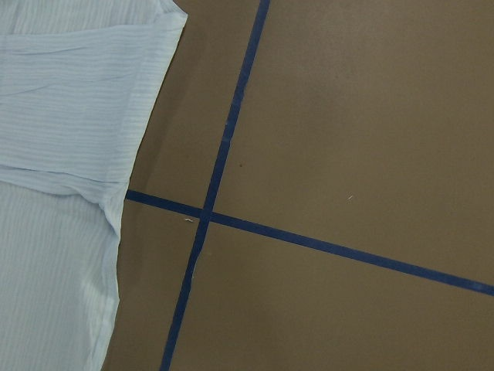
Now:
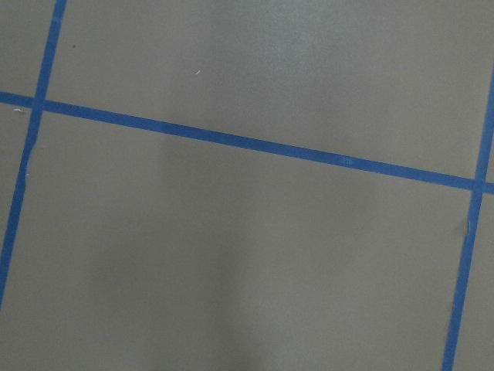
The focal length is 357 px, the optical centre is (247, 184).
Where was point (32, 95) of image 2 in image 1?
[201, 207]
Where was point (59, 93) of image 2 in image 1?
[225, 207]
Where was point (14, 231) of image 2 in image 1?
[178, 327]
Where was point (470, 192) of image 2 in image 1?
out of view
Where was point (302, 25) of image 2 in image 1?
[448, 160]
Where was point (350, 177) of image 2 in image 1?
[479, 300]
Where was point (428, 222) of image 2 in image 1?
out of view
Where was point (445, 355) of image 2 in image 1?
out of view
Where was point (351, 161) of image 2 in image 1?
[482, 287]
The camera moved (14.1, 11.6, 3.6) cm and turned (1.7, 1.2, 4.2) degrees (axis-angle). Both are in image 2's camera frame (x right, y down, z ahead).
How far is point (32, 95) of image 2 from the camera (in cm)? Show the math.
Same point in image 1: (201, 207)
Lens distortion: small
Without the rotation = (201, 207) rotated by (-1.7, -1.2, -4.2) degrees = (195, 221)
Disparity in x = 195 − 32 = 163 px
Pixels from centre = 195 − 247 = -52 px
Depth = (focal length × move right − pixels from centre × move ahead) ÷ disparity = (357 × 14.1 − (-52) × 3.6) ÷ 163 = (5033.7 − (-187.2)) ÷ 163 = 5220.9 ÷ 163 = 32.0 cm
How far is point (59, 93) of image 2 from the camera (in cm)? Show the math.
Same point in image 1: (225, 207)
Lens distortion: small
Without the rotation = (225, 207) rotated by (-1.7, -1.2, -4.2) degrees = (220, 220)
Disparity in x = 220 − 59 = 161 px
Pixels from centre = 220 − 247 = -27 px
Depth = (focal length × move right − pixels from centre × move ahead) ÷ disparity = (357 × 14.1 − (-27) × 3.6) ÷ 161 = (5033.7 − (-97.2)) ÷ 161 = 5130.9 ÷ 161 = 31.9 cm
